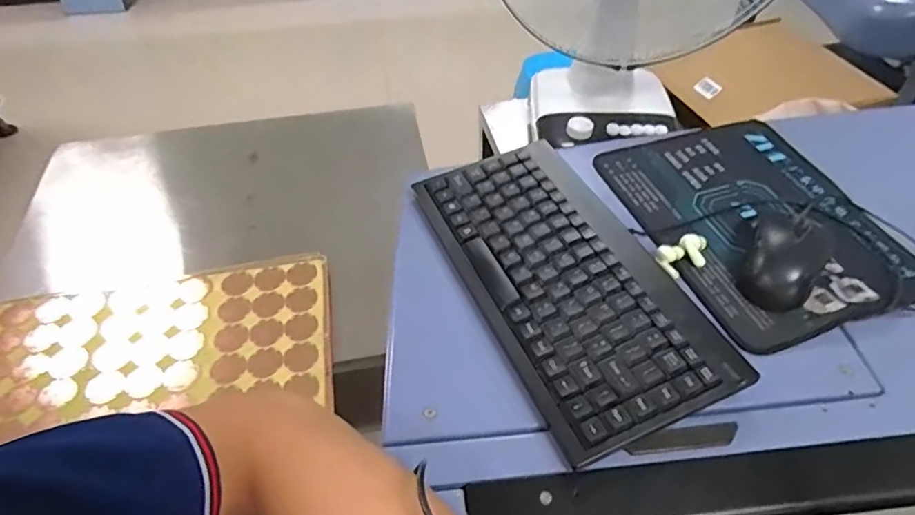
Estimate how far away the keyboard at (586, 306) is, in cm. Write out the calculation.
Opposite edges: (501, 155), (661, 429)
Physical size: about 26.2 cm
Apparent size = sqrt((661 - 501)^2 + (429 - 155)^2) = 317 px
Focal length: about 550 px
Distance = focal length * physical size / apparent size = 550 * 26.2 / 317 = 45.5 cm
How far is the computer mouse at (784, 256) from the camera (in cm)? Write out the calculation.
Opposite edges: (806, 214), (754, 305)
Physical size: about 8.7 cm
Apparent size = sqrt((806 - 754)^2 + (305 - 214)^2) = 105 px
Distance = focal length * physical size / apparent size = 550 * 8.7 / 105 = 45.6 cm
